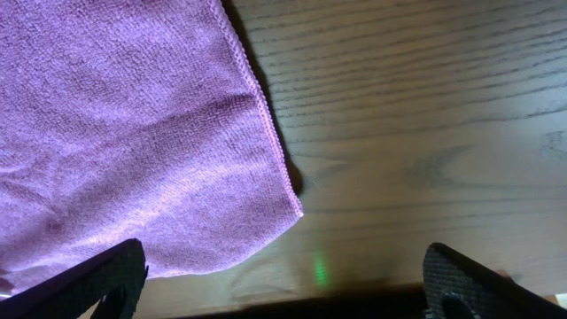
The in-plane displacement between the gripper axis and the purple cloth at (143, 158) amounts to 0.082 m to the left and 0.001 m up.
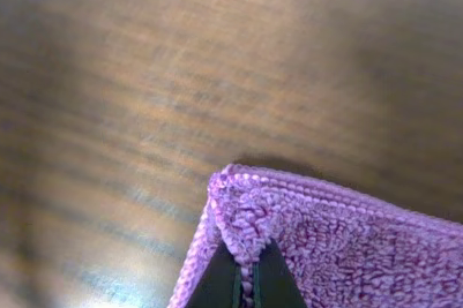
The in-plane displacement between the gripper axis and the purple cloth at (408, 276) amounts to 0.049 m to the right and 0.014 m down.
